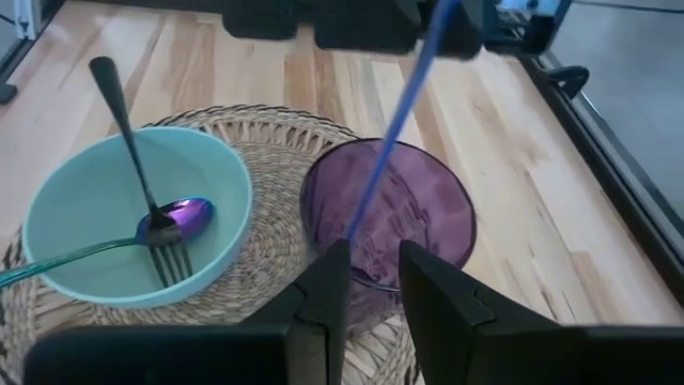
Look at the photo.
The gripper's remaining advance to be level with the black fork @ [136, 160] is 17.5cm.
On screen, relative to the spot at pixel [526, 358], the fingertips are higher.
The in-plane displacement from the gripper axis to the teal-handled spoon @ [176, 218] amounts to 14.9cm to the left and 6.4cm down.
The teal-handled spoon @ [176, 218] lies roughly 23.3cm from the fingertips.
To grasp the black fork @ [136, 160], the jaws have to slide left.
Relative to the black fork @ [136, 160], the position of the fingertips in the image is lower.
